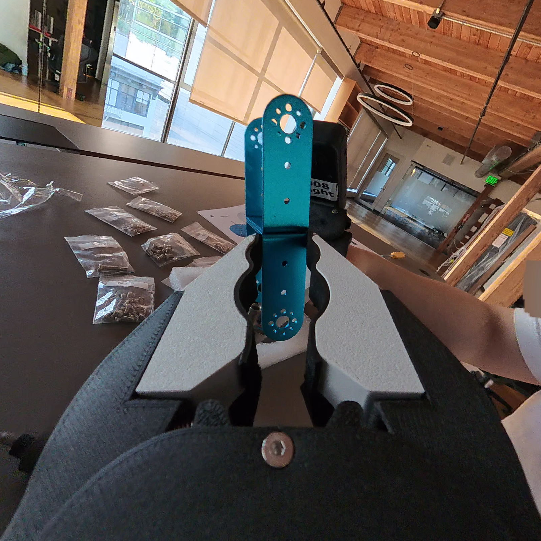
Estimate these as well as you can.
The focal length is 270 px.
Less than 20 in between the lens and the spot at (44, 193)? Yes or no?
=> Yes
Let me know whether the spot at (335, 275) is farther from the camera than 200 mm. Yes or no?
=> No
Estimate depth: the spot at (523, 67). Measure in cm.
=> 334.3 cm
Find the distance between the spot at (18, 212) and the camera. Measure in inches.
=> 10.1 in
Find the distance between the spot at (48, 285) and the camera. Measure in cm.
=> 20.8 cm
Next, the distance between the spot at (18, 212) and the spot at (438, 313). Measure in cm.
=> 46.7 cm
